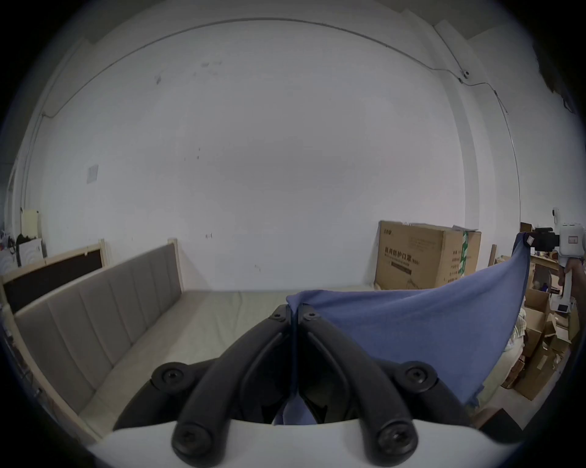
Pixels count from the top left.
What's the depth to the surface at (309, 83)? 103.4cm
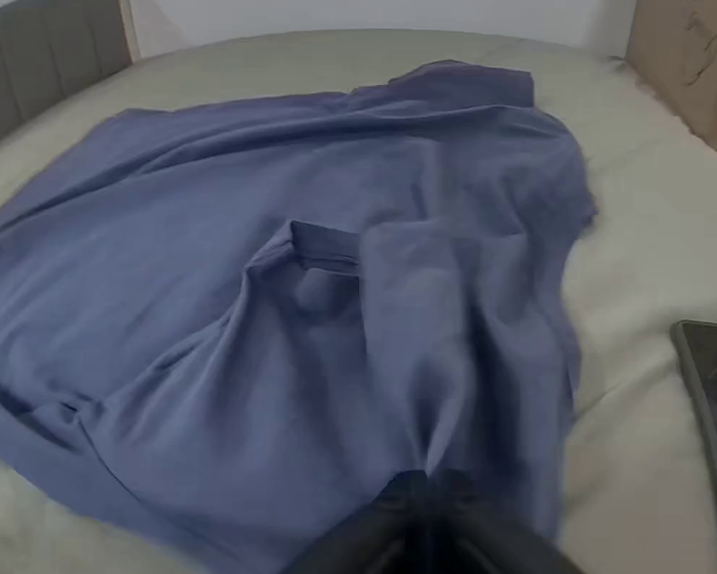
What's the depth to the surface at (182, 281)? 22.1cm
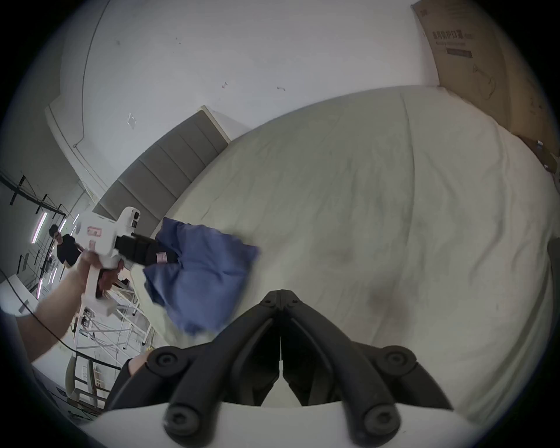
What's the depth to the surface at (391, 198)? 19.9cm
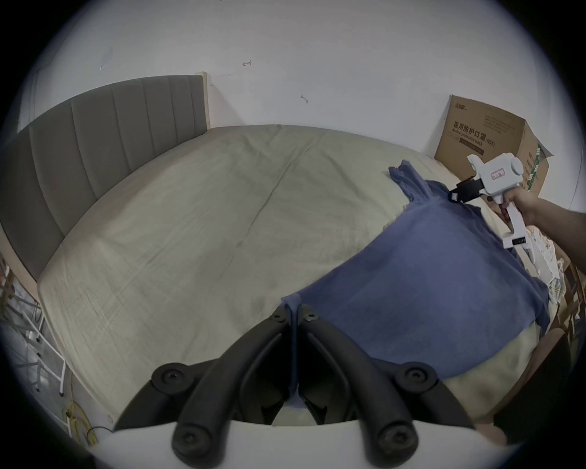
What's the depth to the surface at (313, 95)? 74.5cm
